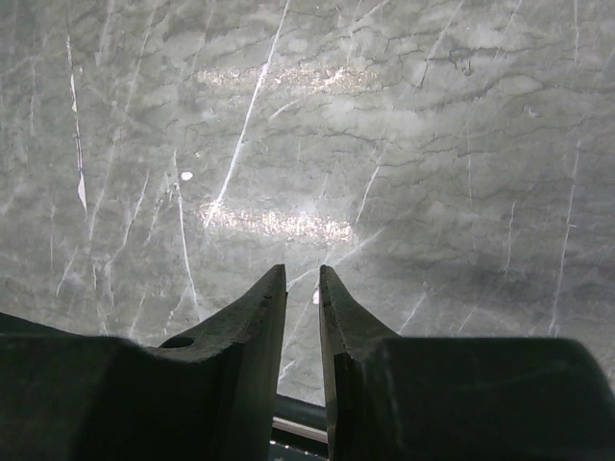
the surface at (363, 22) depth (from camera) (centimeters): 17.5
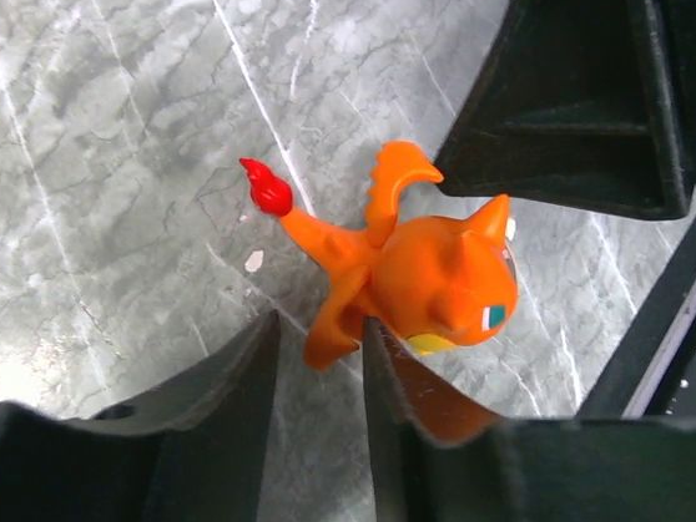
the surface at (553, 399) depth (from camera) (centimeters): 19.6
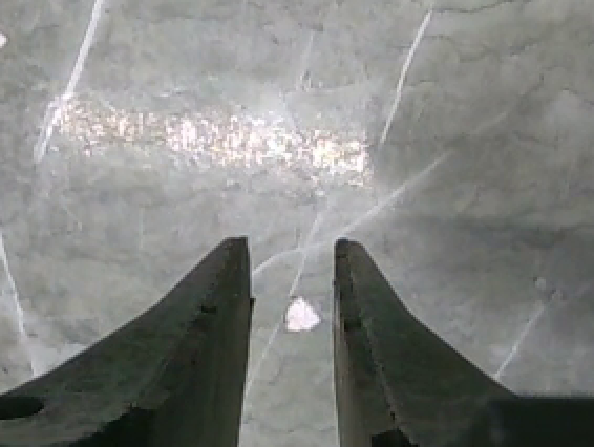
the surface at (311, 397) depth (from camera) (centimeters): 21.4
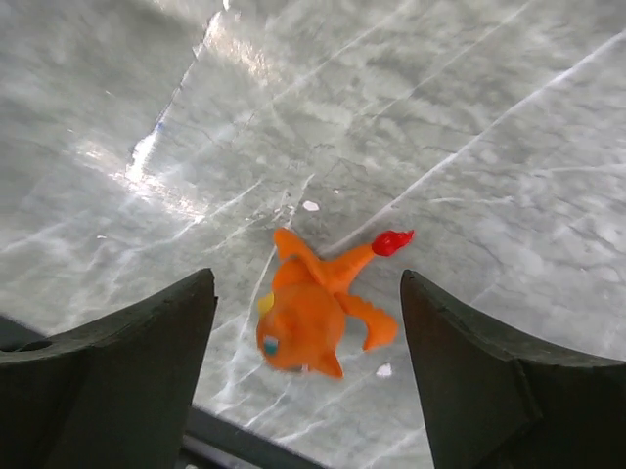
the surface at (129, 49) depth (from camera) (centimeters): 18.1
